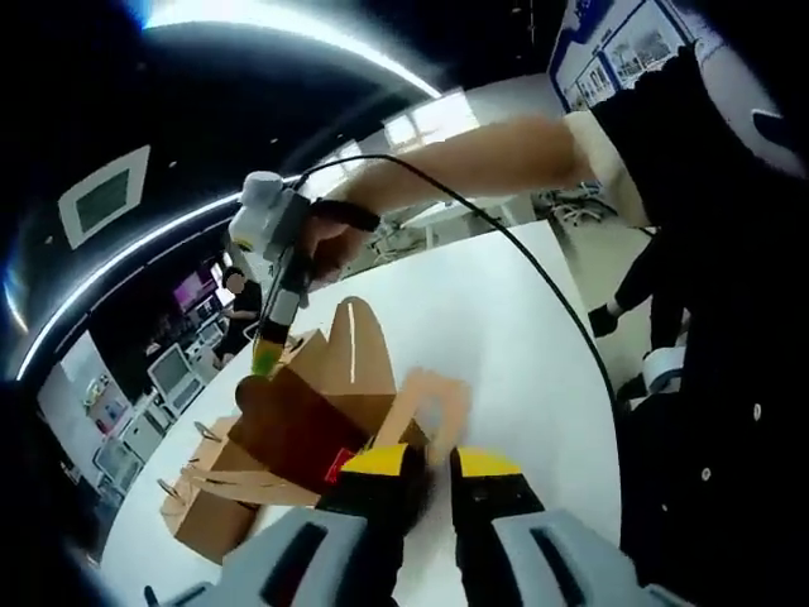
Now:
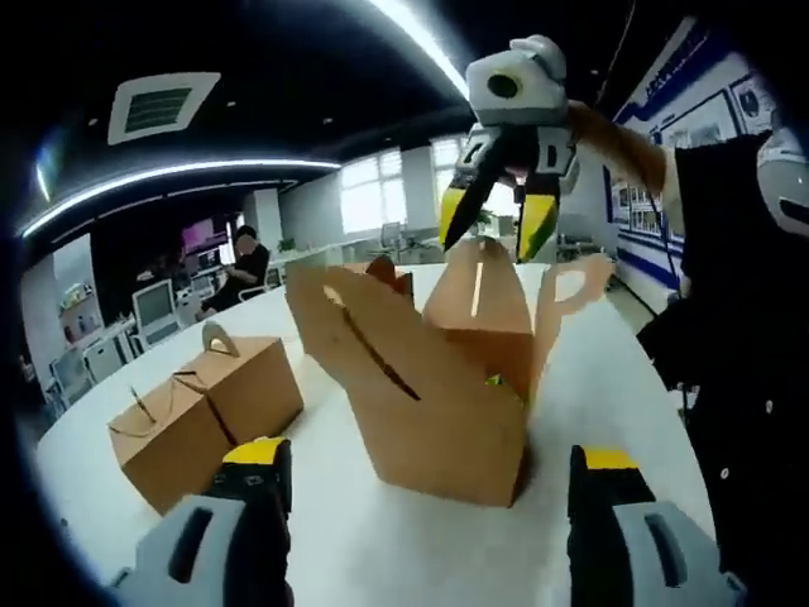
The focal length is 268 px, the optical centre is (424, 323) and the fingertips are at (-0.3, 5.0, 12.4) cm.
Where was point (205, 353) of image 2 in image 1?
[203, 440]
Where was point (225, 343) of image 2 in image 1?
[209, 433]
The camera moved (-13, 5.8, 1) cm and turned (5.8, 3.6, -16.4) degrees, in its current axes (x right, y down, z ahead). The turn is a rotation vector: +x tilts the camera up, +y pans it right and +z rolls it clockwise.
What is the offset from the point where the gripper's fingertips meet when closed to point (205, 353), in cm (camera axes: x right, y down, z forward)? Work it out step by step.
Same point in image 1: (203, 440)
Lens distortion: too large to triangulate
Estimated depth: about 20.3 cm
Right of the camera: about -22.4 cm
Down from the camera: about 3.0 cm
Offset = (right, down, depth) - fingertips = (-22.4, 3.0, 20.3) - (-0.3, 5.0, 12.4) = (-22.1, -2.0, 7.9) cm
If I closed now, would that point be between the fingertips? no
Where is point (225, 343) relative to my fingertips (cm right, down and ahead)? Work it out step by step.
Same point in image 1: (209, 433)
Lens distortion: too large to triangulate
Estimated depth: about 19.5 cm
Right of the camera: about -18.3 cm
Down from the camera: about 1.8 cm
Offset = (right, down, depth) - fingertips = (-18.3, 1.8, 19.5) - (-0.3, 5.0, 12.4) = (-18.0, -3.2, 7.1) cm
If I closed now, would that point be between the fingertips? no
